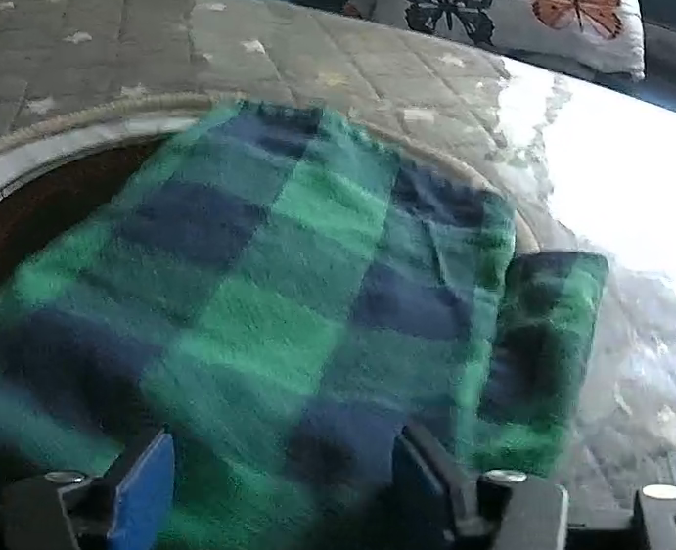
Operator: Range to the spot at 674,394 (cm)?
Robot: 26.1
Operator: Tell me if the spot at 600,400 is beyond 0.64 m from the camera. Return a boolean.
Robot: False
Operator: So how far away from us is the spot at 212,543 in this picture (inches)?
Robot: 5.6
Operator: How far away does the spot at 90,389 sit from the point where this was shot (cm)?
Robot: 18.9
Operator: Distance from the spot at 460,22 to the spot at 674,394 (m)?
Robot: 1.354
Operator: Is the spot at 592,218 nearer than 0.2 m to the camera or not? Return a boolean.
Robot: False
